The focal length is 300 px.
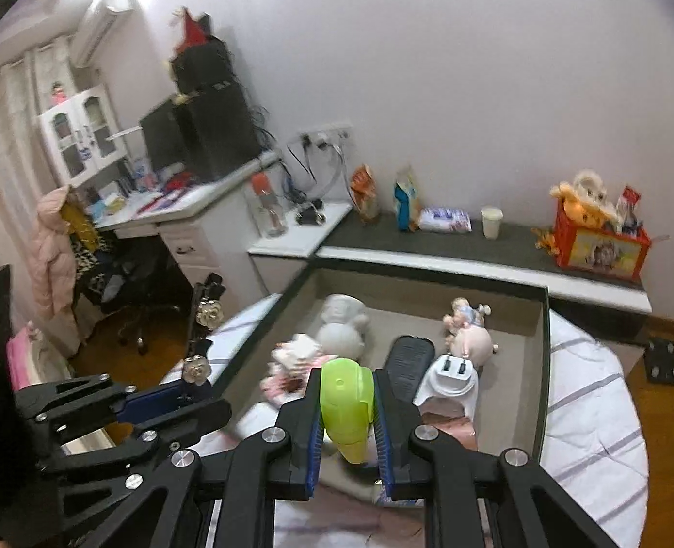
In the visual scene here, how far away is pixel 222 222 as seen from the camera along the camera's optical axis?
105.1 cm

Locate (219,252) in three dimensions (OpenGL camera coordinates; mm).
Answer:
(-437, 86, -1056)

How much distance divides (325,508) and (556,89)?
3.794 ft

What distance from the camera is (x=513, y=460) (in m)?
0.056

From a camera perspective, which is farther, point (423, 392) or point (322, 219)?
point (322, 219)

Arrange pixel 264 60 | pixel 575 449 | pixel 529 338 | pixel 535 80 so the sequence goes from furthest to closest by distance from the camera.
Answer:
1. pixel 264 60
2. pixel 535 80
3. pixel 529 338
4. pixel 575 449

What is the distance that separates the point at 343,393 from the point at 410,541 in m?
0.178

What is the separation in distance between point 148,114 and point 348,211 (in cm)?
124.3

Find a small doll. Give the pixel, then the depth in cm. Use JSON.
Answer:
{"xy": [466, 329], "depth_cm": 24.9}

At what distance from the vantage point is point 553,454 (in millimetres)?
167

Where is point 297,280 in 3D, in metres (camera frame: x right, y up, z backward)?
(-0.047, -0.007, -0.358)

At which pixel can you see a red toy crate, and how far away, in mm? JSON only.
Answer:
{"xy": [601, 248], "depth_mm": 639}

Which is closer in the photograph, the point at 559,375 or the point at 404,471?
the point at 404,471

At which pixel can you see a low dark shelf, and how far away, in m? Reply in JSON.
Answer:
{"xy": [450, 248], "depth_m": 0.942}

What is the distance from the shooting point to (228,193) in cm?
105.8

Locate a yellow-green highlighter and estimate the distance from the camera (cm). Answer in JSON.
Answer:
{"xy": [347, 408], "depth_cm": 9.1}

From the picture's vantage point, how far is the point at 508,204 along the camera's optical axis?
37.95 inches

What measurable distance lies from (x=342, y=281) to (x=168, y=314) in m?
1.796

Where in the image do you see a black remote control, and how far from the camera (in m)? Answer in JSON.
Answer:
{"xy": [409, 364], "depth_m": 0.270}

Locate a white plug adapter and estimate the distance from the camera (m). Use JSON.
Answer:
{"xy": [450, 380], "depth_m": 0.203}

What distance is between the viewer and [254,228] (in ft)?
3.943

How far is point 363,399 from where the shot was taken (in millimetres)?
92

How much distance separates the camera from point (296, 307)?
359 millimetres
